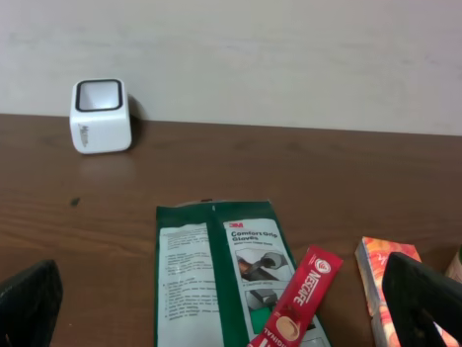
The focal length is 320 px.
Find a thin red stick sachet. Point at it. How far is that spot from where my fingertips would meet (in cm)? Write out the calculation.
Where the fingertips would meet: at (215, 285), depth ≈ 9.5 cm
Thin red stick sachet: at (290, 318), depth ≈ 24.5 cm
Forward = object depth - fingertip depth = 24.5 - 9.5 = 15.0 cm
Right of the fingertips ≈ 5.7 cm
Down from the fingertips ≈ 8.1 cm
Distance = √(forward² + right² + down²) = √(15.0² + 5.7² + 8.1²) = 18.0 cm
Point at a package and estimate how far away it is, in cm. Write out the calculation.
Position in the image: (224, 259)
Edge pixels: (156, 274), (292, 274)
Apparent span = 292 - 156 = 136 px
Physical span ≈ 12.6 cm
Distance from the camera = focal length · physical span / apparent span = 320 · 12.6 / 136 = 29.6 cm
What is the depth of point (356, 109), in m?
0.580
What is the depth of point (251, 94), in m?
0.582
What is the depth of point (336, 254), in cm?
33.3
